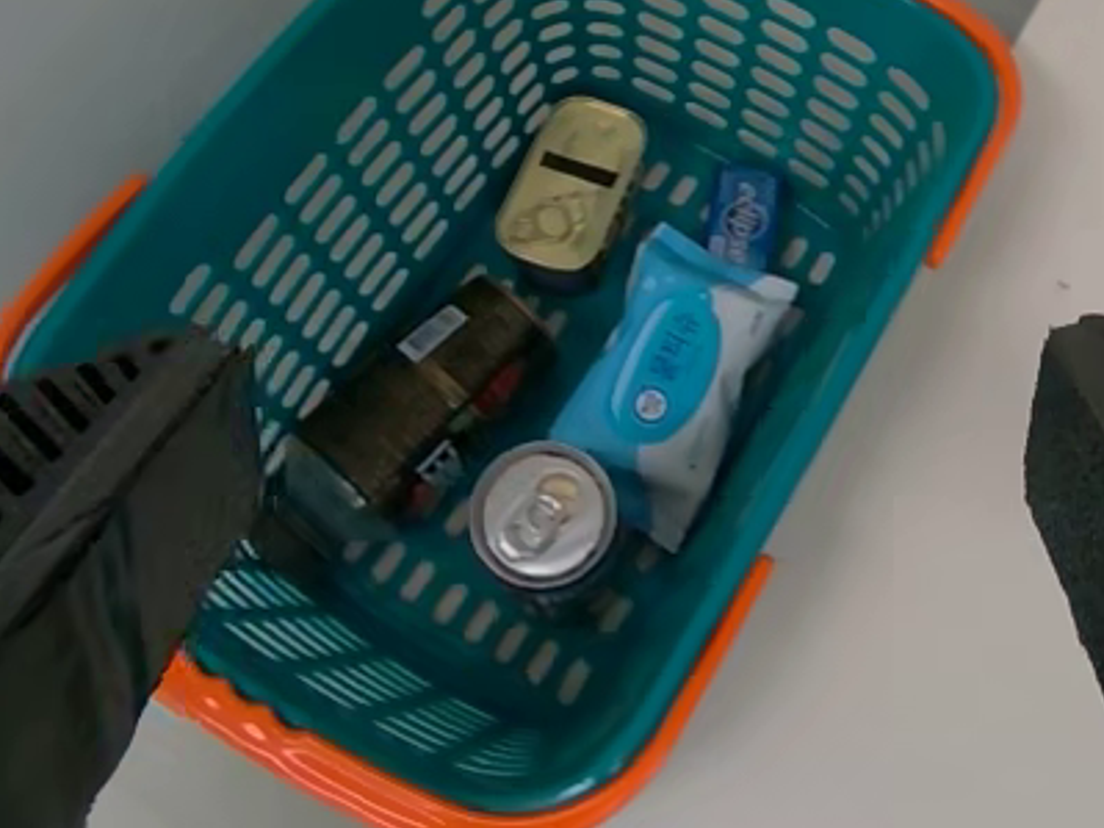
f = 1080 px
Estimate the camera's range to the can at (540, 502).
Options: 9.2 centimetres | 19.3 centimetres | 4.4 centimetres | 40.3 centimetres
40.3 centimetres
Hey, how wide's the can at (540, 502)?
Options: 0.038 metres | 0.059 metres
0.059 metres
